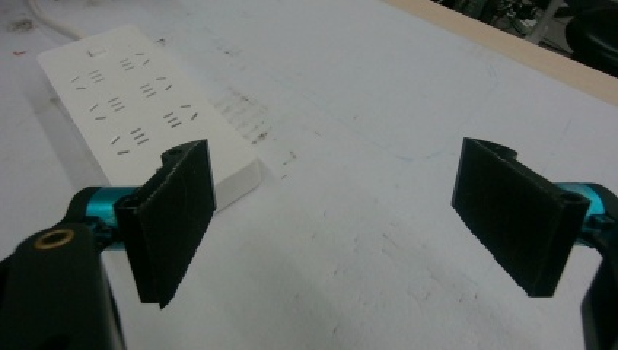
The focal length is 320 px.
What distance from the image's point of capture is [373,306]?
186 millimetres

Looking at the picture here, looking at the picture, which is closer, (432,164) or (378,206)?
(378,206)

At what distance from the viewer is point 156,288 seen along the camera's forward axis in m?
0.075

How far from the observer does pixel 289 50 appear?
13.08 inches

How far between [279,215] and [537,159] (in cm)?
21.2

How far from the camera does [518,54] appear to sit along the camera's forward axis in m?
0.350

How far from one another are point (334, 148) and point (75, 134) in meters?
0.213

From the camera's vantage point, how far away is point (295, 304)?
7.32 inches

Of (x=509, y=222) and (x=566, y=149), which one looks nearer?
(x=509, y=222)

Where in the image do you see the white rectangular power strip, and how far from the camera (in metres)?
[137,102], 0.240 metres

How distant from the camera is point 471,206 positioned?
0.100 meters

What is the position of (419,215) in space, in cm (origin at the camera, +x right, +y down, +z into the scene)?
(7.7, 2.8, 22.2)

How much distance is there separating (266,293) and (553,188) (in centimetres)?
15.7

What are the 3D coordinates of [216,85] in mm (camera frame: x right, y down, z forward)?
(-86, -84, 297)

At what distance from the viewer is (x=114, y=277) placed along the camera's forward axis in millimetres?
192

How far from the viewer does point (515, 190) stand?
0.268 ft

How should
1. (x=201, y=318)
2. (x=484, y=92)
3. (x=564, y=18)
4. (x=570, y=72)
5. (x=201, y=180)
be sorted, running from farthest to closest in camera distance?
(x=564, y=18)
(x=570, y=72)
(x=484, y=92)
(x=201, y=318)
(x=201, y=180)

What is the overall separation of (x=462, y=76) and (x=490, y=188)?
26.4 centimetres
